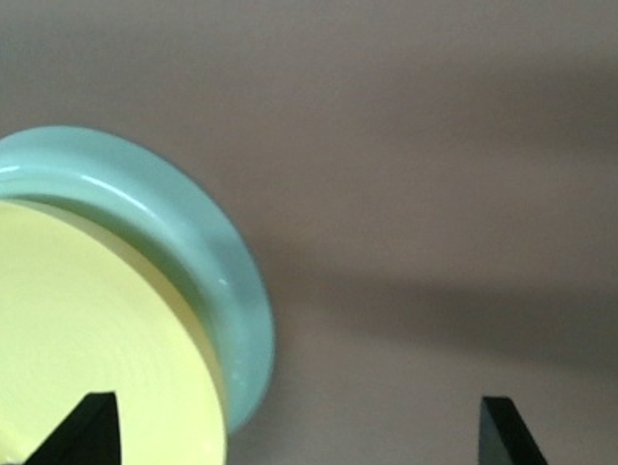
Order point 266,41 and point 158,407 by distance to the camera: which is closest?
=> Point 266,41
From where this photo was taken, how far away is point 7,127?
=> 285mm
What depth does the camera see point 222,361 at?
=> 257mm
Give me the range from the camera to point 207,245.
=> 256mm
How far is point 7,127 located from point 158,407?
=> 145mm
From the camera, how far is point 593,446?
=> 256mm
